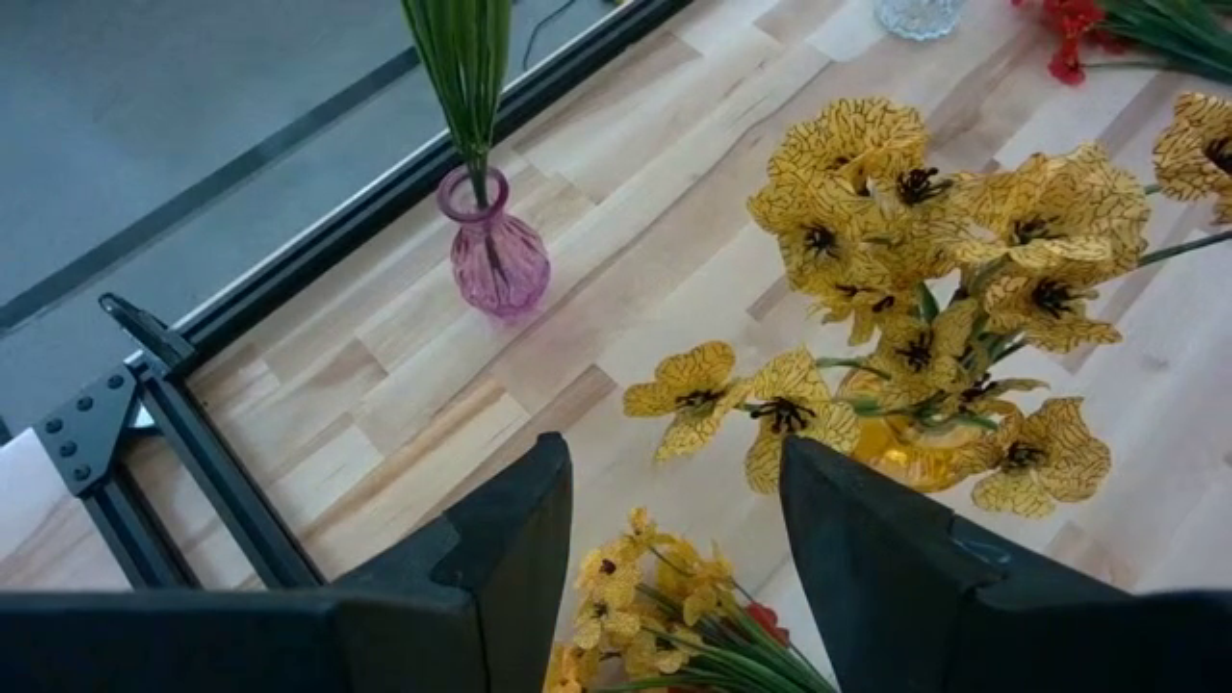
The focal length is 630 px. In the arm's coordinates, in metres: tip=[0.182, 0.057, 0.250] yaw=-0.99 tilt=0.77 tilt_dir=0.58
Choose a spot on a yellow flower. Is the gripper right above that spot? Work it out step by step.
Yellow flower: at (690, 391)
Where the gripper would land: (647, 576)
Error right in the image ≈ 0.005 m
Error up in the image ≈ 0.022 m
Image right, in the arm's axes = (cos(yaw), sin(yaw)) = (cos(-0.99), sin(-0.99)) = (0.549, -0.836)
Image up, in the arm's axes = (-sin(yaw), cos(yaw)) = (0.836, 0.549)
Move = error right × image right + error up × image up = 0.005 × (0.549, -0.836) + 0.022 × (0.836, 0.549) = (0.021, 0.008) m
Goal = tip + move = (0.182, 0.057) + (0.021, 0.008) = (0.203, 0.065) m
Length of the move = √(0.021² + 0.008²) = 0.022 m
Lined up (within 0.02 m)? 0.022 ≥ 0.02, so no
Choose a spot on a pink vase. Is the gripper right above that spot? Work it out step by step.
Pink vase: at (503, 270)
Where the gripper would land: (647, 576)
Error right in the image ≈ -0.082 m
Error up in the image ≈ 0.167 m
Image right, in the arm's axes = (cos(yaw), sin(yaw)) = (cos(-0.99), sin(-0.99)) = (0.549, -0.836)
Image up, in the arm's axes = (-sin(yaw), cos(yaw)) = (0.836, 0.549)
Move = error right × image right + error up × image up = -0.082 × (0.549, -0.836) + 0.167 × (0.836, 0.549) = (0.095, 0.160) m
Goal = tip + move = (0.182, 0.057) + (0.095, 0.160) = (0.277, 0.217) m
Length of the move = √(0.095² + 0.160²) = 0.186 m
Lined up (within 0.02 m)? 0.186 ≥ 0.02, so no
